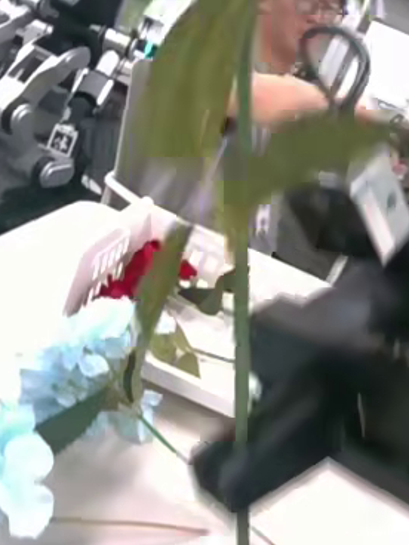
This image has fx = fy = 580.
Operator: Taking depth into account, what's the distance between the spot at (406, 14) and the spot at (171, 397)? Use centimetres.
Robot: 534.7 cm
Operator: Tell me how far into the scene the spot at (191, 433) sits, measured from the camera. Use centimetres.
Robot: 62.6 cm
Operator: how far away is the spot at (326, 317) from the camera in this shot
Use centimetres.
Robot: 22.7 cm
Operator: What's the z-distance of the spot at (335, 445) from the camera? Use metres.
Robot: 0.226 m
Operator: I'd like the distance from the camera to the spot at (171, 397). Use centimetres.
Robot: 66.7 cm
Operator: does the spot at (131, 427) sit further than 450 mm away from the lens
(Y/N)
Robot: Y
